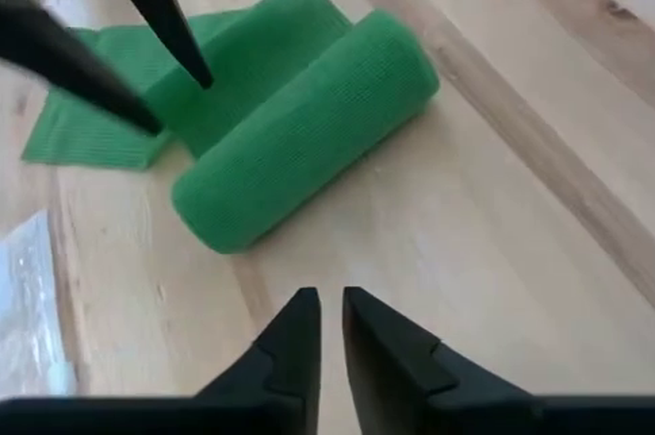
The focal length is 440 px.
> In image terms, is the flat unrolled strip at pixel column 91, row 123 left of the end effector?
Yes
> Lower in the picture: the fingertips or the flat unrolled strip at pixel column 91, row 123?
The fingertips
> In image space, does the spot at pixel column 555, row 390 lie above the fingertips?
No
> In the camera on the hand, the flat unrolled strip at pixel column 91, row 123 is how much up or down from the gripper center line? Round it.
Up 3 centimetres
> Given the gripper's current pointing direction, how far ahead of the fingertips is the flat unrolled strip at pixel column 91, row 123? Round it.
19 centimetres
